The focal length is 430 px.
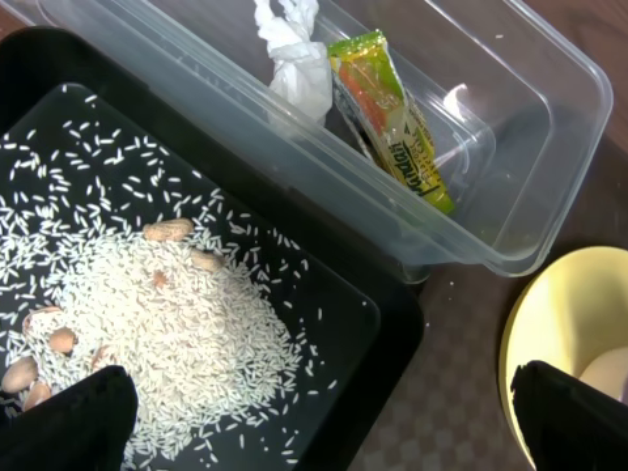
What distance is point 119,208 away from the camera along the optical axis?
247 mm

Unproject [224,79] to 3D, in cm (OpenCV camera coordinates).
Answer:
(-3.7, -6.5, 17.8)

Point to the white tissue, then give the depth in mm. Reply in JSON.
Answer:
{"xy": [293, 59], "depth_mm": 253}

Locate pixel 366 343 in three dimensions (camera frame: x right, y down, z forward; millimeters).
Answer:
(34, 69, 273)

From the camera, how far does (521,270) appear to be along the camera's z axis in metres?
0.195

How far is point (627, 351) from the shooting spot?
0.295 metres

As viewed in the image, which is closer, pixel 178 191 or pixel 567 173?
pixel 567 173

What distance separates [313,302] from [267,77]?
0.501ft

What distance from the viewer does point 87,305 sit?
0.769 ft

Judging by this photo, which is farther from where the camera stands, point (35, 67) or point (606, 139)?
point (606, 139)

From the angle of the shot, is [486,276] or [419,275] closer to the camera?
[419,275]

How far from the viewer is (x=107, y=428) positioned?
8.7 cm

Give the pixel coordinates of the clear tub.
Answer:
(554, 119)

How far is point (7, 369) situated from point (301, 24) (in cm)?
25.1

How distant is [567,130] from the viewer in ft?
0.784

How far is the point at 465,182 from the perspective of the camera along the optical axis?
0.301m

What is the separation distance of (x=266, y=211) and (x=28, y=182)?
134 mm

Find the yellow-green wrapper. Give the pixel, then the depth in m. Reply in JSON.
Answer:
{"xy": [390, 119], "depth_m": 0.277}

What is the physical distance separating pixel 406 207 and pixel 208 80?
4.21 inches

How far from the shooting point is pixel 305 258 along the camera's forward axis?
0.271m
